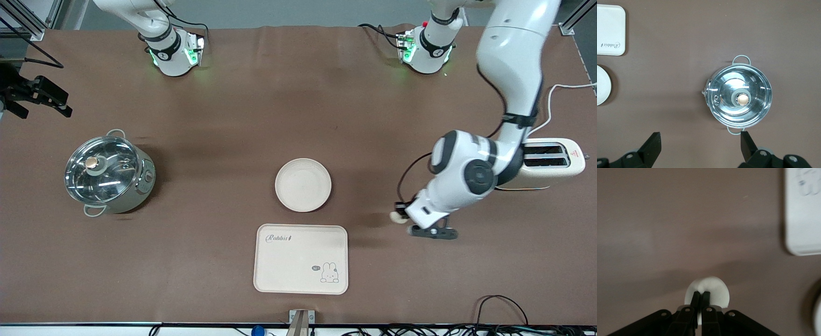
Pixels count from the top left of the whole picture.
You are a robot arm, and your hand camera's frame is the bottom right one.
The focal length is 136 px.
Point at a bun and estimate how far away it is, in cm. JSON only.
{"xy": [714, 289], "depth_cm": 17.5}
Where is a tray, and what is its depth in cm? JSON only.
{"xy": [803, 210], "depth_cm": 26.8}
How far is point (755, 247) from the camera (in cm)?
27.3
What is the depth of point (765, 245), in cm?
27.5
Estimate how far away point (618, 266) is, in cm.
25.0
